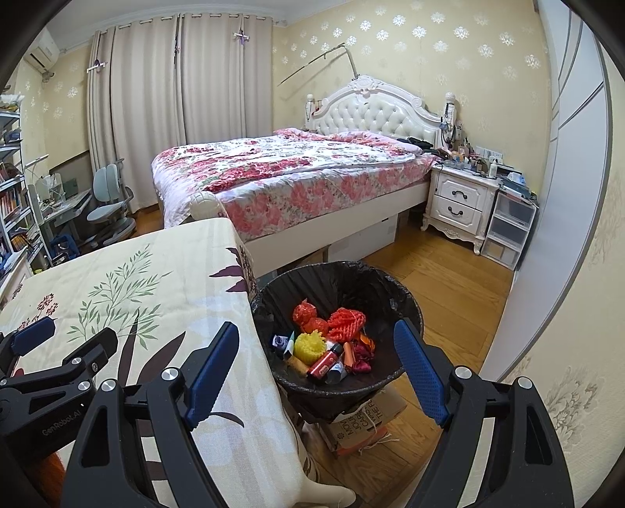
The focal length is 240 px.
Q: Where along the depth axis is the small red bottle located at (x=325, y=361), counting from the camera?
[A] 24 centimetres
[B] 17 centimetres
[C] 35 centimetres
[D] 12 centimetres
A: C
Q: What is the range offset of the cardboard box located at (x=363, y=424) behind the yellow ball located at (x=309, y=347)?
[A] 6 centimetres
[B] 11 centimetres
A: A
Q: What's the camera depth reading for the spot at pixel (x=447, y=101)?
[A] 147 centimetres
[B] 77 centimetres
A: A
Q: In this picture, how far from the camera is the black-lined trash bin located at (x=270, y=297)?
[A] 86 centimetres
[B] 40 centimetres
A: B
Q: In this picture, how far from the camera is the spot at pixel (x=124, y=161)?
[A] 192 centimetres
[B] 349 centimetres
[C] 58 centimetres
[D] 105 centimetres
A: A
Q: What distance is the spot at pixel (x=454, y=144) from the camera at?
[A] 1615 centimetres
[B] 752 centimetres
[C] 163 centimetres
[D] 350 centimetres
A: C
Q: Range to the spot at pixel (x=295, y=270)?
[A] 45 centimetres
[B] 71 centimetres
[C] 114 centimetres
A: A
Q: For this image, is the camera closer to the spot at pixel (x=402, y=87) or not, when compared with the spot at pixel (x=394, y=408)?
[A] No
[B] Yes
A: A
